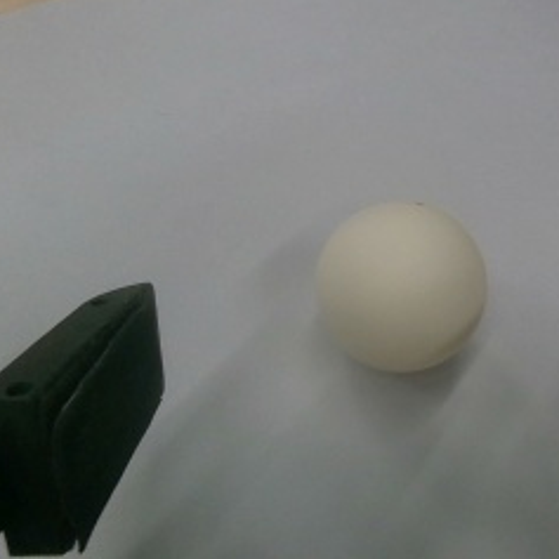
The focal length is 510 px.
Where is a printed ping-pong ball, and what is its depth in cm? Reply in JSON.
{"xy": [402, 274], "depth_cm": 10.3}
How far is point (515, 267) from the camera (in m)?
0.15
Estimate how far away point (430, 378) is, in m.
0.13
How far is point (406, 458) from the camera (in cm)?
11.7
